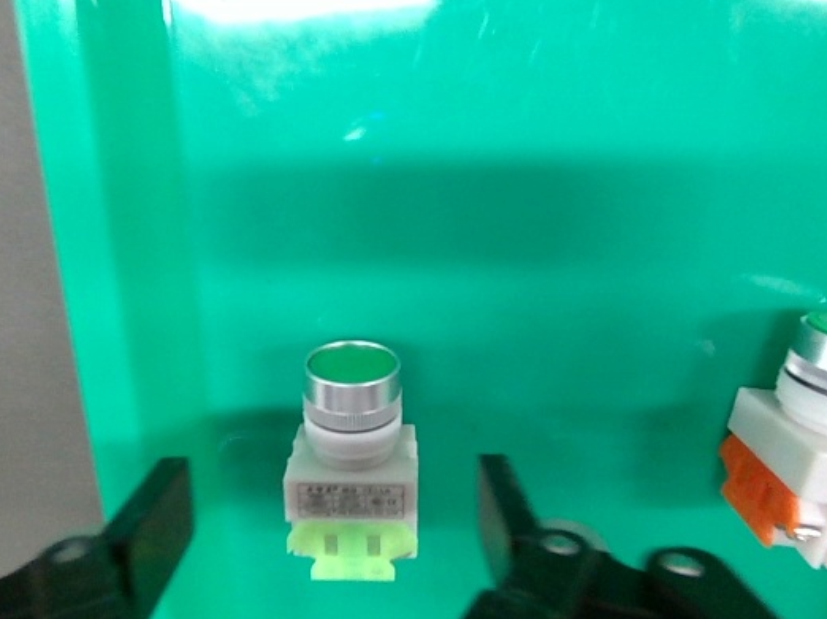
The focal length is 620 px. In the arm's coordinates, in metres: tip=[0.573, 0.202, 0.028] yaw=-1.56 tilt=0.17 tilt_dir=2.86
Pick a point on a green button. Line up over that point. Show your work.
Green button: at (350, 477)
Where the gripper would land: (336, 499)
Gap right in the picture ≈ 0.004 m
Gap up in the picture ≈ 0.006 m
Picture right, in the arm's axes = (cos(yaw), sin(yaw)) = (cos(-1.56), sin(-1.56)) = (0.011, -1.000)
Picture up, in the arm's axes = (-sin(yaw), cos(yaw)) = (1.000, 0.011)
Move = gap right * picture right + gap up * picture up = 0.004 * (0.011, -1.000) + 0.006 * (1.000, 0.011) = (0.006, -0.004) m
New position = tip + move = (0.573, 0.202) + (0.006, -0.004) = (0.579, 0.198) m
Distance to move = sqrt(0.006^2 + (-0.004)^2) = 0.007 m
Already lined up (within 0.02 m)? 0.007 < 0.02, so yes
